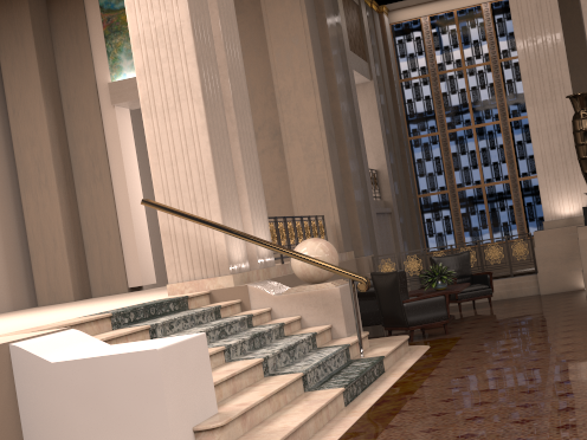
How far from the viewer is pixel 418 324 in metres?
12.0

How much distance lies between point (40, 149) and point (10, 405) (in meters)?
12.2

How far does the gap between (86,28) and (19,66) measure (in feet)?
4.49

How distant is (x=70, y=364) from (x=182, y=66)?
5538mm

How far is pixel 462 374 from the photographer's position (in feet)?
28.8

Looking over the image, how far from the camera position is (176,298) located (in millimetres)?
9847

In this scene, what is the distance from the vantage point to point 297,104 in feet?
54.1

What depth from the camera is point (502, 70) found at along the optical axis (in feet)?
77.5

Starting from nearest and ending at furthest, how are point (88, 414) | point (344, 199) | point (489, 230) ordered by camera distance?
point (88, 414)
point (344, 199)
point (489, 230)

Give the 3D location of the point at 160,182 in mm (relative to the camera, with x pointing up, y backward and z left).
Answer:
(393, -10950, 1407)

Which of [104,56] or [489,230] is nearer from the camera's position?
[104,56]

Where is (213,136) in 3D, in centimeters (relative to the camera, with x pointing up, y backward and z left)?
(88, -1098, 84)

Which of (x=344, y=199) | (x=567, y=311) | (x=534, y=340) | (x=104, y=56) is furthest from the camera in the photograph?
(x=104, y=56)

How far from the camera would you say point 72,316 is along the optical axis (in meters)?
9.11

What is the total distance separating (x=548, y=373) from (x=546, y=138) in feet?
28.4

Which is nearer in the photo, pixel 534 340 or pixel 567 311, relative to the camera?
pixel 534 340

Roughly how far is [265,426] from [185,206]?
4.57 metres

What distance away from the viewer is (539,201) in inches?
923

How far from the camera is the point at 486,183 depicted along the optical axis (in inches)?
934

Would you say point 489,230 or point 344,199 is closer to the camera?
point 344,199

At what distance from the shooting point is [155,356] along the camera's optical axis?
578 centimetres

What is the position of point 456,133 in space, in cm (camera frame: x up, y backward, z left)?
(196, -2388, -366)

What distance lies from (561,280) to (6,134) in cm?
958
